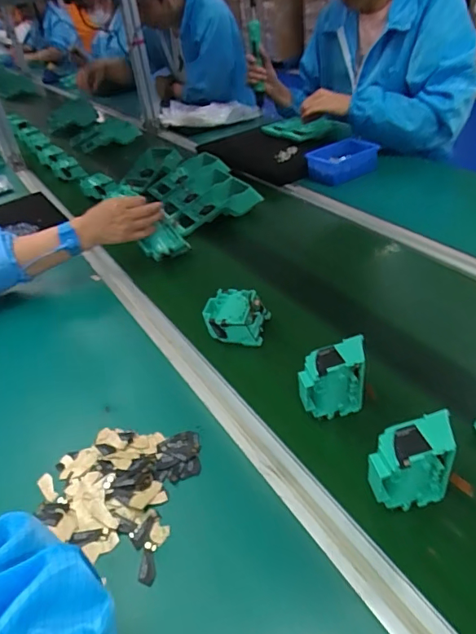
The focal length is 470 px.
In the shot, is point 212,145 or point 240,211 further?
point 212,145

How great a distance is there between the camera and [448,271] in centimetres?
70.3

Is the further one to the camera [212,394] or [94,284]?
[94,284]

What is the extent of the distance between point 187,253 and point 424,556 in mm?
612

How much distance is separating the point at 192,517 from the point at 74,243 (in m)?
0.49

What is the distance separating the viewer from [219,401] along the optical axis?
553 millimetres

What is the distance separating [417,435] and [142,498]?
0.26 m

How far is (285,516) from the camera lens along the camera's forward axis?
1.406 ft

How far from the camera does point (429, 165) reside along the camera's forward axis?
1.20 m

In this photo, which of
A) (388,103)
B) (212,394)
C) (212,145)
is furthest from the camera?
(212,145)

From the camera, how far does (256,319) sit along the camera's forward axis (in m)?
0.65

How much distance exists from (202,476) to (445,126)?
41.30 inches

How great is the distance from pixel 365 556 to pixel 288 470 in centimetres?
10.6

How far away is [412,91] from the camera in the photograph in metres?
1.21

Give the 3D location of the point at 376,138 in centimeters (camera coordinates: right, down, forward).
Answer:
(33.7, -43.5, 115.6)

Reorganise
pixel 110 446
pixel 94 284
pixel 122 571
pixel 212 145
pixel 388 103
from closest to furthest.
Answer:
pixel 122 571 → pixel 110 446 → pixel 94 284 → pixel 388 103 → pixel 212 145

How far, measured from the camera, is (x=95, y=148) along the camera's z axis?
1.51m

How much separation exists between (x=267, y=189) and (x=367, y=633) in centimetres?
88.6

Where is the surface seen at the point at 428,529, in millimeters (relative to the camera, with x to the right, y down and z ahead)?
(164, 182, 407)

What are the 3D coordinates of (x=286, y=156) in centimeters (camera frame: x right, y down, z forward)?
(12.0, -39.9, 117.3)

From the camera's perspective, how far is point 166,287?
80.5 centimetres

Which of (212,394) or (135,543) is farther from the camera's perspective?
(212,394)

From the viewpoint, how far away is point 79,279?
79.8 centimetres
